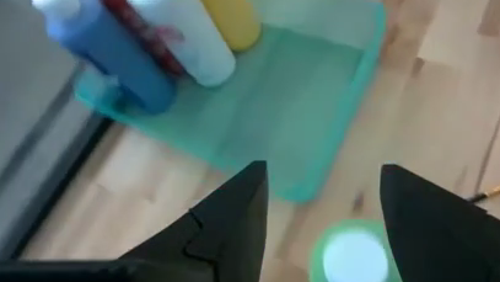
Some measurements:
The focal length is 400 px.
### Would the green bottle near [355, 269] be on the right or left hand side of a person facing the camera head-on?
left

### To push the green bottle near [355, 269] out of the shot without it ever being centred, should the camera turn left or right?
left

